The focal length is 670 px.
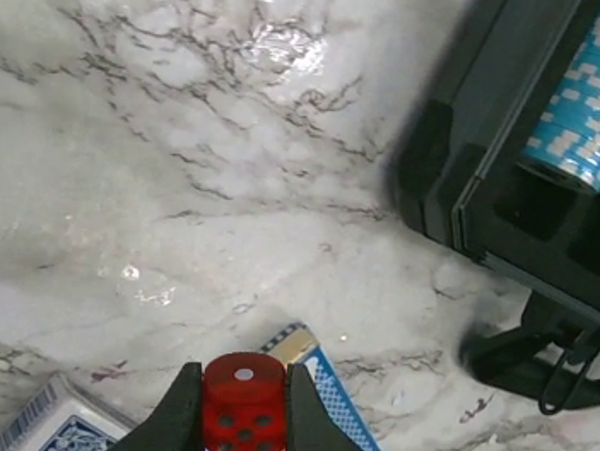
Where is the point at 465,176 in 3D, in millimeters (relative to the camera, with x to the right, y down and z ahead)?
(59, -17, 246)

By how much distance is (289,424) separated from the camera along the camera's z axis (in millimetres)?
106

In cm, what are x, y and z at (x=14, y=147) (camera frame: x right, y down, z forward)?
(-9.0, -2.4, 21.2)

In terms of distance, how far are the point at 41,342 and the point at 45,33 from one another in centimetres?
10.5

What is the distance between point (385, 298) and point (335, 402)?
5.5cm

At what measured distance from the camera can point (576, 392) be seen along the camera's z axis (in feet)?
1.225

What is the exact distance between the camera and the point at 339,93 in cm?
26.5

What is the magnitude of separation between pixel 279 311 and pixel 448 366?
4.58 inches

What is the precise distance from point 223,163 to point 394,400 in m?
0.163

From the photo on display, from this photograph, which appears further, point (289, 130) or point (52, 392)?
point (289, 130)

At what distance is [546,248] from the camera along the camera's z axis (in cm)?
27.6

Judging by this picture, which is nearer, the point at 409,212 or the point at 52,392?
the point at 52,392

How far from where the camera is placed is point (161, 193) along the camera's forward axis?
24.2cm

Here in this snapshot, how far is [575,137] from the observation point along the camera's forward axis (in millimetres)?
245

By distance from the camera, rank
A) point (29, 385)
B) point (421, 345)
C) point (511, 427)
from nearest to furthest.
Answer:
point (29, 385) < point (421, 345) < point (511, 427)

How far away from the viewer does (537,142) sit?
0.249 metres

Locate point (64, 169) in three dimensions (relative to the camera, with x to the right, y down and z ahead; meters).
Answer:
(-0.078, -0.018, 0.221)

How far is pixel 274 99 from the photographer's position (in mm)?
252

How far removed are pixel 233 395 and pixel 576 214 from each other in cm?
19.9

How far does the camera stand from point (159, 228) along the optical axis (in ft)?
0.805

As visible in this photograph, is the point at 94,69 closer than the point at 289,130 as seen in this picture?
Yes

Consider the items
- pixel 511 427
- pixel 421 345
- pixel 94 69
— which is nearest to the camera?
pixel 94 69

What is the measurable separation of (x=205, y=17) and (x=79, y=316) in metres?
0.114
